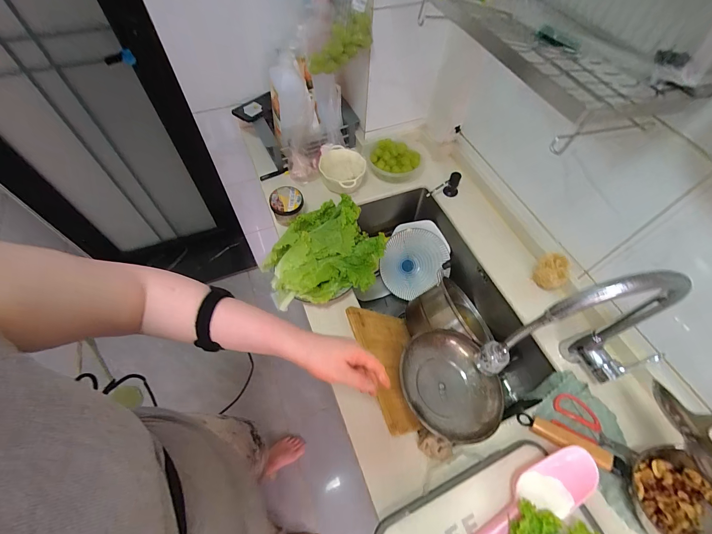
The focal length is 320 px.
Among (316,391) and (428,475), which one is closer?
(428,475)

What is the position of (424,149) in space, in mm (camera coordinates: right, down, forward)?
(248, -429, 1159)

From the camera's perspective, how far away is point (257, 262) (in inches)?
66.16

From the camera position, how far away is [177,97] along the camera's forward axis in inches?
36.46

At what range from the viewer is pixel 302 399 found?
1419 mm

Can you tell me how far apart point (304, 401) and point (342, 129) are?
1124 mm

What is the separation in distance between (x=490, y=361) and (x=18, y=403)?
59.2 cm

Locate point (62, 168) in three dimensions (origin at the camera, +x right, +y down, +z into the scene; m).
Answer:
(-1.075, -0.361, 1.165)

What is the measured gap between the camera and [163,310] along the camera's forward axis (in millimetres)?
400

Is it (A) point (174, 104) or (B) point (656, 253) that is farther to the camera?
(A) point (174, 104)

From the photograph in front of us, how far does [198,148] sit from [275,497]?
1320 millimetres

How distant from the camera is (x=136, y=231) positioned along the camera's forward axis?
4.874 feet

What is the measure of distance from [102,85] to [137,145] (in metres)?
0.223

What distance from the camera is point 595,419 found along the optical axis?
1.989ft

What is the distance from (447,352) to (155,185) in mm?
1396

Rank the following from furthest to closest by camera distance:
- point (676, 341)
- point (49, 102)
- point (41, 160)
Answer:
point (41, 160)
point (49, 102)
point (676, 341)

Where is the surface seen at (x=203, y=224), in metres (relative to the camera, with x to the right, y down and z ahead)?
(-0.777, -0.216, 1.622)

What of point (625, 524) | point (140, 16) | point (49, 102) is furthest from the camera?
point (49, 102)

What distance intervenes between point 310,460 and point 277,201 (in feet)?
3.516

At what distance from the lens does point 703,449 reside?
444 mm

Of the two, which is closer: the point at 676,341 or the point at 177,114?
the point at 676,341

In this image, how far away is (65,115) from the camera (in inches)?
38.91

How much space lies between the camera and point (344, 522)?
1180 millimetres
